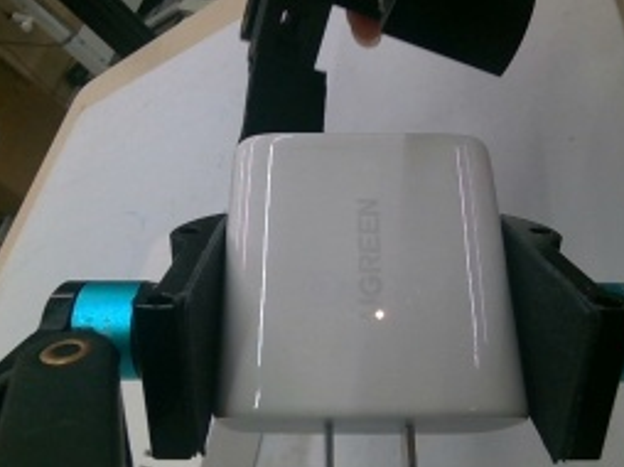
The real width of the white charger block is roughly two inches.
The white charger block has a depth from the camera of three inches.
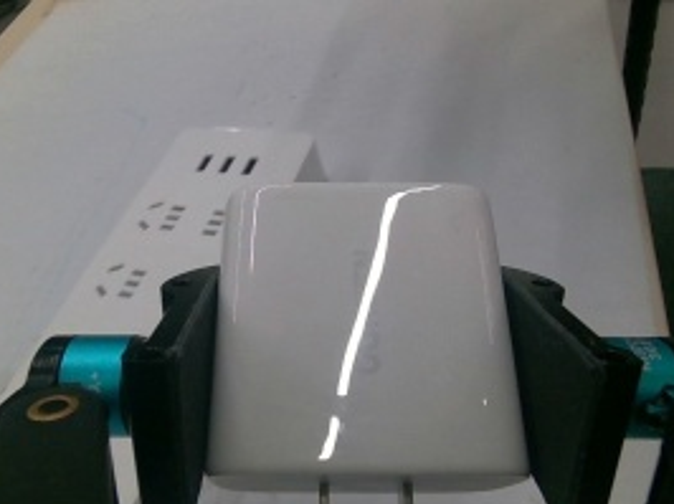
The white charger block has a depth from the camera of four inches.
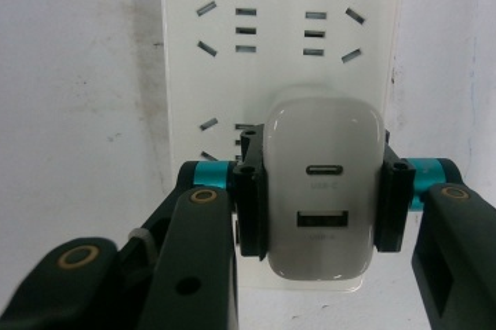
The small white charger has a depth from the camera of three inches.
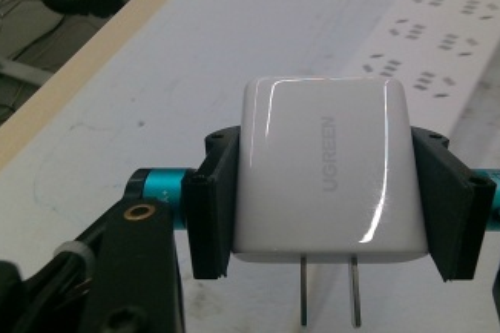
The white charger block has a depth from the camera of four inches.
